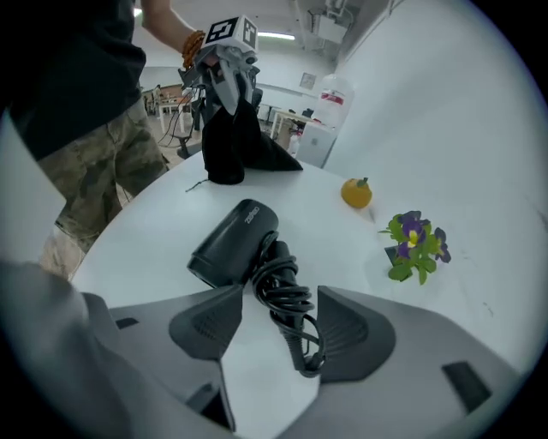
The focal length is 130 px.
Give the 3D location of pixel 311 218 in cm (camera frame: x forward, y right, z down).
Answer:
(29.0, 7.9, -0.3)

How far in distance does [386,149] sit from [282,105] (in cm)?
489.0

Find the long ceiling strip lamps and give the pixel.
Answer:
[276, 35]

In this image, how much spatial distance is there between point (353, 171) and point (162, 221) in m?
0.750

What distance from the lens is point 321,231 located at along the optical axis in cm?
27.0

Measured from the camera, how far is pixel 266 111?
11.827 feet

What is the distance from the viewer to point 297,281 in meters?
0.189

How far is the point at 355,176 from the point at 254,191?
50.9 centimetres

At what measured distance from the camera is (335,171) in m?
0.832

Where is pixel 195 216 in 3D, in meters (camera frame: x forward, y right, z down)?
(0.219, -0.152, -0.005)

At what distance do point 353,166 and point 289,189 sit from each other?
1.575 feet

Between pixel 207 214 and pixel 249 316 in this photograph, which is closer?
pixel 249 316

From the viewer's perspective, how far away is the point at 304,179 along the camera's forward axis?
39.8 centimetres

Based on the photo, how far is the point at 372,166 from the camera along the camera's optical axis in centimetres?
42.6

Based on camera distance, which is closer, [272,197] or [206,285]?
[206,285]

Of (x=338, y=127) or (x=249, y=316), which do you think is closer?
(x=249, y=316)

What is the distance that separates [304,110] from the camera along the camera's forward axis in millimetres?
3621

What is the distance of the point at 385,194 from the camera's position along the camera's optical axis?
1.064 ft
